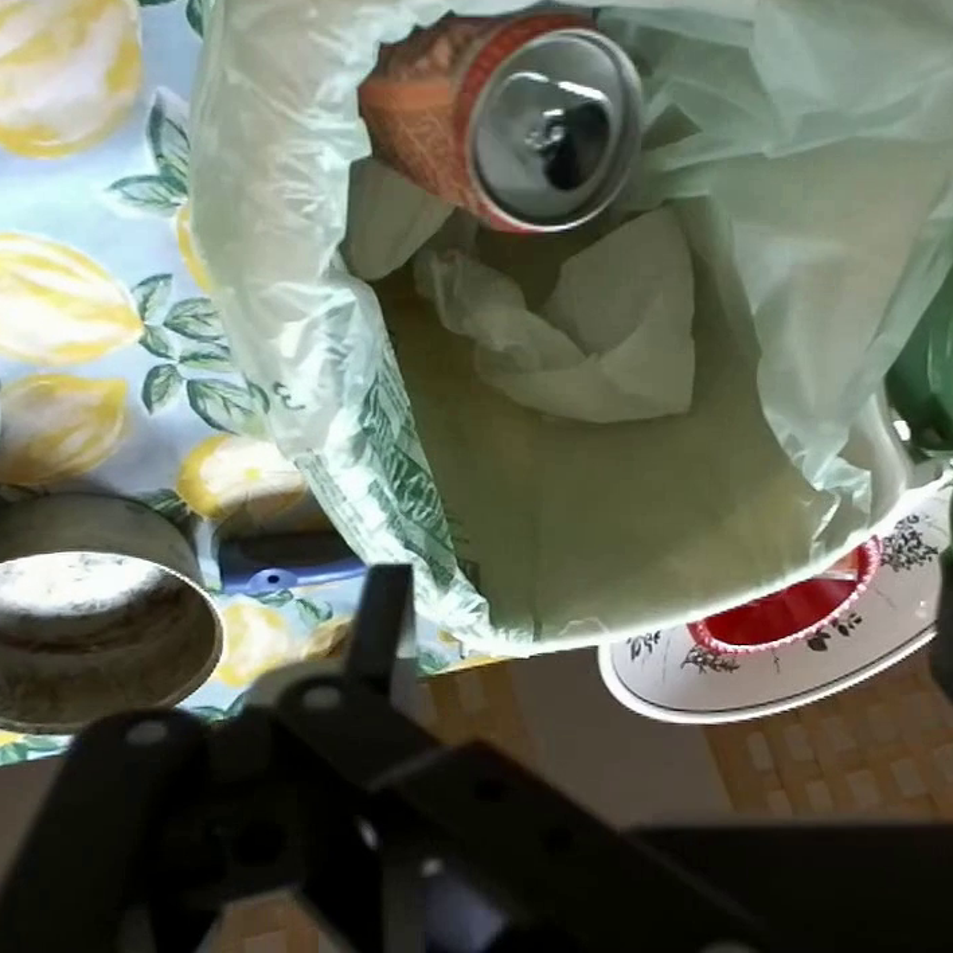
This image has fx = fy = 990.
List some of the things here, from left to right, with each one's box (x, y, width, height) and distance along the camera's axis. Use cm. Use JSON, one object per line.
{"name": "blue-handled utensil", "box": [218, 532, 148, 62], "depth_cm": 60.1}
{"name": "crumpled white tissue", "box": [414, 208, 281, 215], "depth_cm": 41.7}
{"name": "white oval plate", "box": [598, 484, 355, 240], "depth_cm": 77.9}
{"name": "red bowl", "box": [688, 538, 194, 115], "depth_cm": 75.1}

